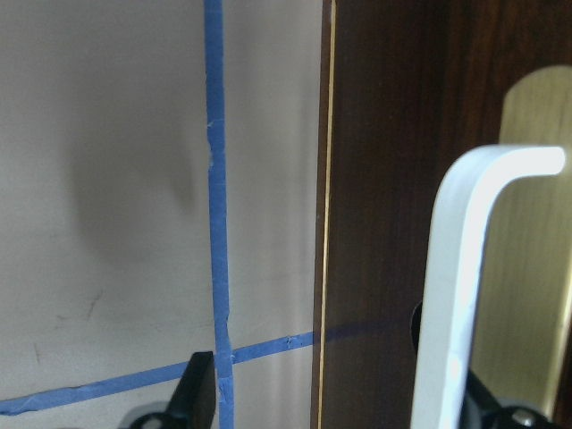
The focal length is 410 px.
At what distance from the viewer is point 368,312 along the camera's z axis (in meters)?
0.225

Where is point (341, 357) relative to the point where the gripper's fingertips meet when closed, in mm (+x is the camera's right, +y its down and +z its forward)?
(21, 30, 96)

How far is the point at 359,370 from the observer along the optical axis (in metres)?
0.238

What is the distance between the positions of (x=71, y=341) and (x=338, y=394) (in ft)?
0.529

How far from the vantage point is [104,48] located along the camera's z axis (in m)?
0.202

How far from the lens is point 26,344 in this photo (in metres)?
0.217

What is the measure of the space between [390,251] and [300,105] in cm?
10.4

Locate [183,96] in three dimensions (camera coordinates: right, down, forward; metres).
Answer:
(-0.056, -0.064, 0.222)

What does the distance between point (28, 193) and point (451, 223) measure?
194mm

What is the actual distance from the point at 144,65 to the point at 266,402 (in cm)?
22.7

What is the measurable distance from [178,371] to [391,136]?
0.187 meters

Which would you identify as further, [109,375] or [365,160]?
[109,375]

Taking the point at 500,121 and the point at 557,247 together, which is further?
the point at 500,121

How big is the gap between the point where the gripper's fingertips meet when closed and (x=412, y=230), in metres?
0.072

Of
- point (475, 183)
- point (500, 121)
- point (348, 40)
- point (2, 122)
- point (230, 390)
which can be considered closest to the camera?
point (475, 183)

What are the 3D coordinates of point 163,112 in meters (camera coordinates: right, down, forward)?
(-0.066, -0.055, 0.219)

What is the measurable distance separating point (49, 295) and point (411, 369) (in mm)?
187

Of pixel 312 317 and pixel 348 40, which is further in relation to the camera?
pixel 312 317

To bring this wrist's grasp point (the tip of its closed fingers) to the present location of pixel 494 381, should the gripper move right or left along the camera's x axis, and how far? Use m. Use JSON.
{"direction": "right", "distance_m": 0.056}

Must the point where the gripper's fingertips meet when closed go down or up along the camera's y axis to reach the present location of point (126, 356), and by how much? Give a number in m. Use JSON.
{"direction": "down", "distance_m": 0.024}

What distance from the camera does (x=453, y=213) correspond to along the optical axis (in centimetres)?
11.2

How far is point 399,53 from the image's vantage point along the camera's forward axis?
0.182 meters

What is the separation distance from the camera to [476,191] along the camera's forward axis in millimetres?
109

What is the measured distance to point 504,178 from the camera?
0.109 meters

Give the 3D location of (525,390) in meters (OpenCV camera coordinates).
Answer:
(0.074, 0.054, 0.129)

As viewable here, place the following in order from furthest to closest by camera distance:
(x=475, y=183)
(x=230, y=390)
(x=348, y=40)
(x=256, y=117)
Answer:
(x=230, y=390) → (x=256, y=117) → (x=348, y=40) → (x=475, y=183)

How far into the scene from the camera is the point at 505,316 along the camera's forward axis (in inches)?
5.23
